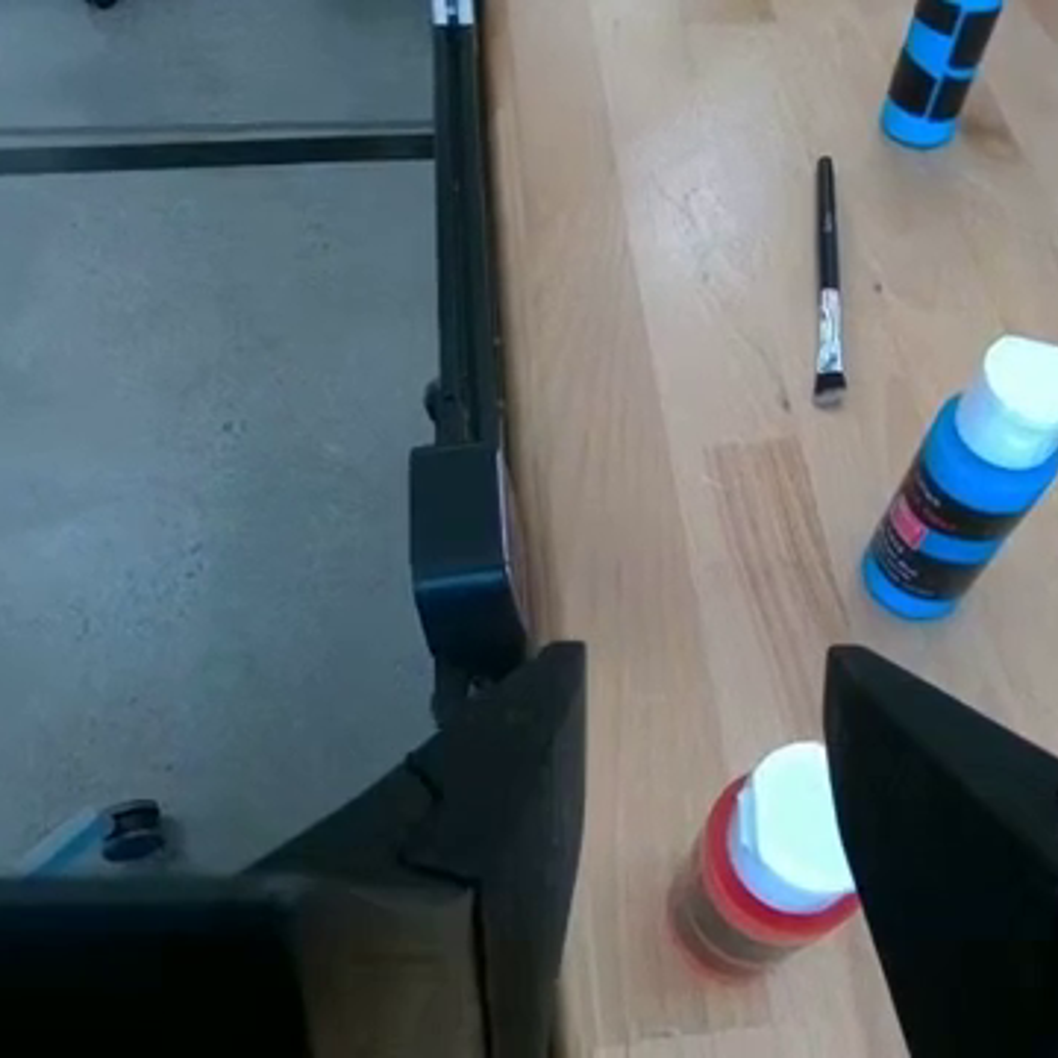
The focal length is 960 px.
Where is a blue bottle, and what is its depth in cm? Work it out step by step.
Position in the image: (921, 113)
Edges: (899, 55), (971, 79)
Size in pixels = √((971 - 899)² + (79 - 55)²) = 76 px
Physical size ≈ 3.2 cm
Distance = focal length · physical size / size in pixels = 960 · 3.2 / 76 = 40.4 cm
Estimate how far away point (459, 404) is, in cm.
32.6
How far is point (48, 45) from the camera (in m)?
1.805
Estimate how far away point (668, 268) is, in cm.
38.2
